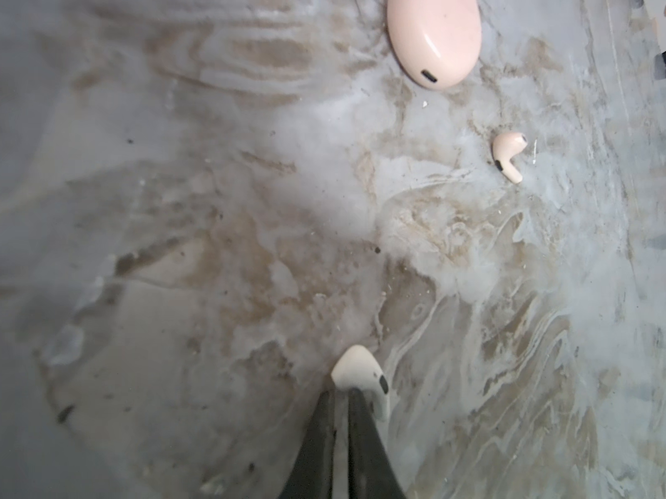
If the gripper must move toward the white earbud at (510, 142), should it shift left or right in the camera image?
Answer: right
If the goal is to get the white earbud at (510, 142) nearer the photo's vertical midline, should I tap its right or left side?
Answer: right
